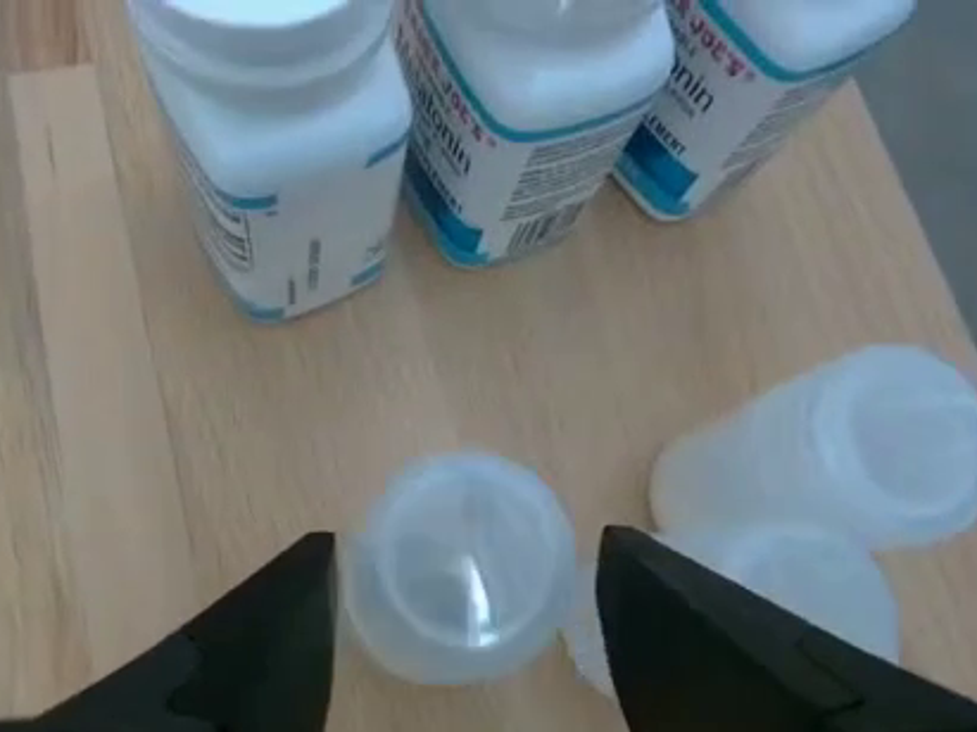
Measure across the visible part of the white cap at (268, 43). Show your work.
Physical span ≈ 3.5 cm
Edges: (143, 43), (379, 43)
Span in pixels = 379 - 143 = 236 px
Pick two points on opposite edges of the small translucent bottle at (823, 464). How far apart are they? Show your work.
Physical span ≈ 2.6 cm
Edges: (823, 364), (823, 526)
Span in pixels = 526 - 364 = 162 px
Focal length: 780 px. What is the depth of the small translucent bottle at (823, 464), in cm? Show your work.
Depth = focal length × physical span / span in pixels = 780 × 2.6 / 162 = 12.5 cm
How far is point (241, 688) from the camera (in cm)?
6.4
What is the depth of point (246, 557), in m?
0.16
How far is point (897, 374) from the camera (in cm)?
12.0
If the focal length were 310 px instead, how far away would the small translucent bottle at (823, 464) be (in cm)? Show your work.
Depth = focal length × physical span / span in pixels = 310 × 2.6 / 162 = 5.0 cm
